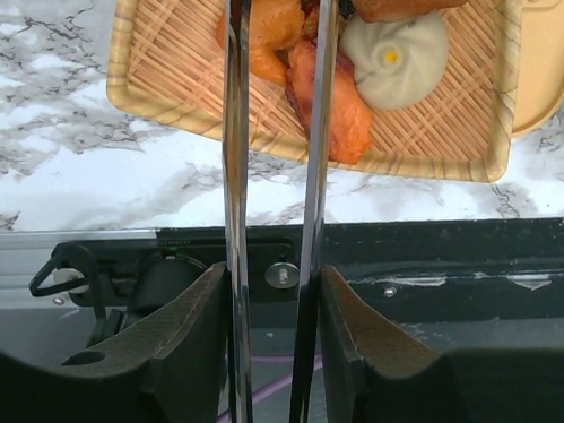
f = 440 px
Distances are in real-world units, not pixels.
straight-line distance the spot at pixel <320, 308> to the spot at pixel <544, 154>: 26.5 centimetres
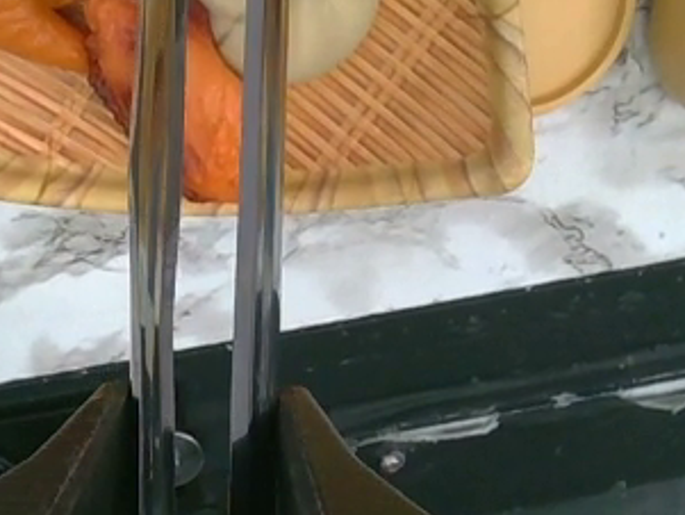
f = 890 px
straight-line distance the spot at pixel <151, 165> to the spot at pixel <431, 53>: 14.3 centimetres
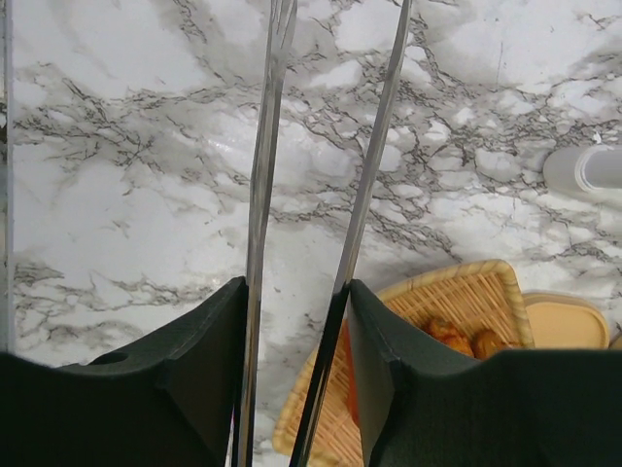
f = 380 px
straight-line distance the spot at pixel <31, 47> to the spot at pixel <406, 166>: 30.0 centimetres
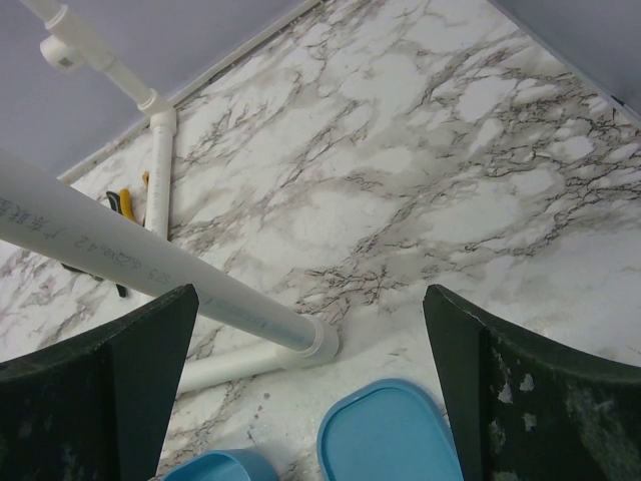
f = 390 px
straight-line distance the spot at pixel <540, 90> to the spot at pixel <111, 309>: 51.1 centimetres
